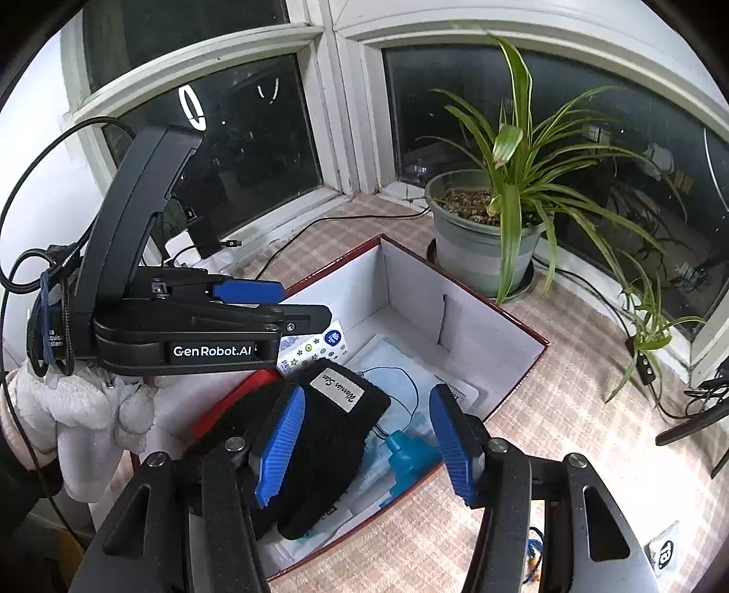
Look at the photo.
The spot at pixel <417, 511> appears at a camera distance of 19.6 cm.
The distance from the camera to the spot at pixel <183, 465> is 6.2 cm.
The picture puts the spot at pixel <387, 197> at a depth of 53.6 cm.
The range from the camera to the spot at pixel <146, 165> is 7.0 cm.
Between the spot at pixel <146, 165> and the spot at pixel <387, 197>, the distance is 51.8 cm.
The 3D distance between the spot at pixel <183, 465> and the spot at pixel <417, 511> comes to 20.6 cm.
